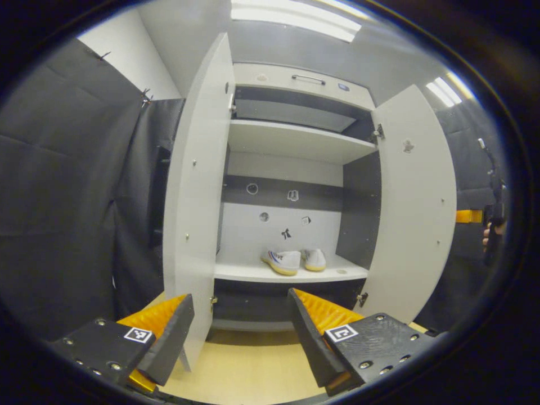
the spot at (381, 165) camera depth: 510 mm
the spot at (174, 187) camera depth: 161 mm
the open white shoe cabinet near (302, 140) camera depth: 574 mm
